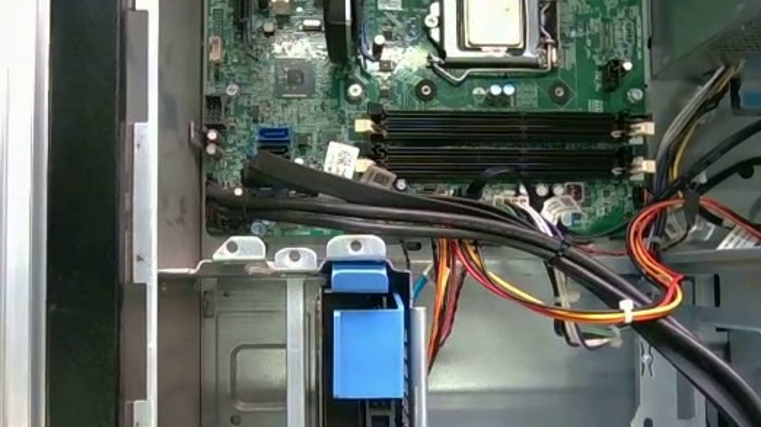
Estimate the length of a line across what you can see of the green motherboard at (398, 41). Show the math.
Actual size ≈ 24.6 cm
Opposite edges: (206, 44), (643, 38)
Apparent size = sqrt((643 - 206)^2 + (44 - 38)^2) = 437 px
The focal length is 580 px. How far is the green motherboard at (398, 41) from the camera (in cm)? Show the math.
Distance = focal length * actual size / apparent size = 580 * 24.6 / 437 = 32.6 cm
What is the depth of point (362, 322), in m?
0.169
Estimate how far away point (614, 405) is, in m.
0.332
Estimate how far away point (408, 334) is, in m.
0.180
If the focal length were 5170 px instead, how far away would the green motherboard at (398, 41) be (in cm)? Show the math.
Distance = focal length * actual size / apparent size = 5170 * 24.6 / 437 = 291.0 cm
